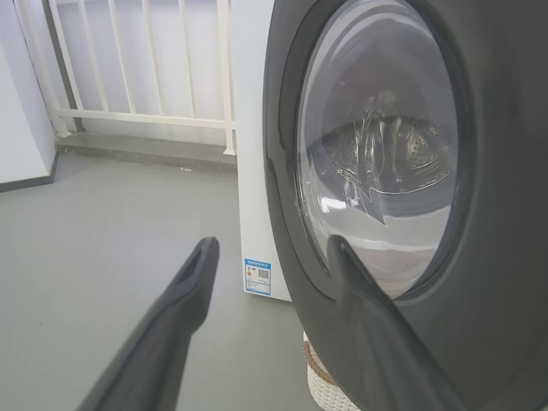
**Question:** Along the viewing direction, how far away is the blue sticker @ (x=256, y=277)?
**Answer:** 684 millimetres

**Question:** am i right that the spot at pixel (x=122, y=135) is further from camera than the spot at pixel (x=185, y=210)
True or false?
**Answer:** true

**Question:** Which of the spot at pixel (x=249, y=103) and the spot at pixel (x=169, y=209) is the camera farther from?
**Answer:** the spot at pixel (x=169, y=209)

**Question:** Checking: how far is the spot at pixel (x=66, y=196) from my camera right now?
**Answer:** 1211 millimetres

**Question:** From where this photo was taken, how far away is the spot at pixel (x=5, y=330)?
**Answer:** 637 millimetres

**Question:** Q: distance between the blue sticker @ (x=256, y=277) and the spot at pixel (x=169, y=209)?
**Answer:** 597 millimetres

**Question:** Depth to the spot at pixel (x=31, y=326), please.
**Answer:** 648 millimetres

